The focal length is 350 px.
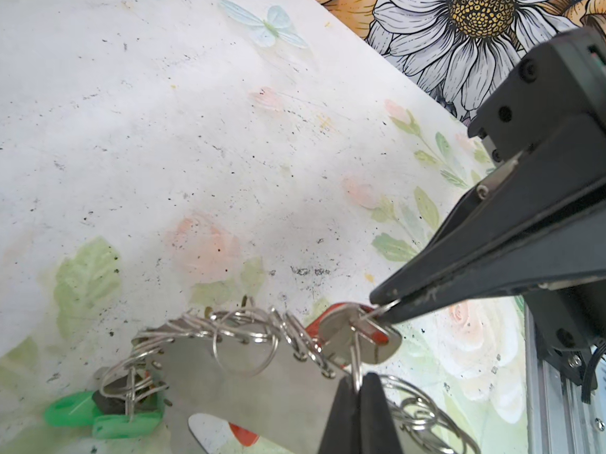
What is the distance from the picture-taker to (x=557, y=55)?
0.318 feet

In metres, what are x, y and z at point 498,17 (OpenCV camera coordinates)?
(0.316, -0.318, 0.506)

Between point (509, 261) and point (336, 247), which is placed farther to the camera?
point (336, 247)

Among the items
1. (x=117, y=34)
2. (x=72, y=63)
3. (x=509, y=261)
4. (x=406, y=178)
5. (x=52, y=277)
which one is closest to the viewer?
(x=509, y=261)

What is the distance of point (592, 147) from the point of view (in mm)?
89

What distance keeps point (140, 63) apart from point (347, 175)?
20.2 centimetres

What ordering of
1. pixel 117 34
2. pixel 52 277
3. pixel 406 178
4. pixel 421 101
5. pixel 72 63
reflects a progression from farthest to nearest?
pixel 421 101 > pixel 406 178 > pixel 117 34 > pixel 72 63 > pixel 52 277

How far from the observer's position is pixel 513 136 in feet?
0.42

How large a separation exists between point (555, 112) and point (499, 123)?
3.0cm

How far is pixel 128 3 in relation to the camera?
0.35 meters

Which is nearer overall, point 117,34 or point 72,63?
point 72,63

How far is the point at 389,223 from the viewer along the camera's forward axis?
0.34 metres

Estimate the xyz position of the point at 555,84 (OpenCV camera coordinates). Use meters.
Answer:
(0.082, -0.043, 0.100)

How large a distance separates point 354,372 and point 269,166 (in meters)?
0.24

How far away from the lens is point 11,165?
0.23 metres

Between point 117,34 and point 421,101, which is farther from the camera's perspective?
point 421,101

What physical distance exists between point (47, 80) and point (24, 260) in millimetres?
135

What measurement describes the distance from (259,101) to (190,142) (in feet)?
0.31

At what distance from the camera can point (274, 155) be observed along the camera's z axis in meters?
0.32

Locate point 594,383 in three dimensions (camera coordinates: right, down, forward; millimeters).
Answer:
(292, 148, 325)

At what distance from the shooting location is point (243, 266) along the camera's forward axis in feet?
0.83

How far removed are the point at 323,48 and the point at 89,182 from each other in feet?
1.14

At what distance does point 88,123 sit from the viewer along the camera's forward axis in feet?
0.88
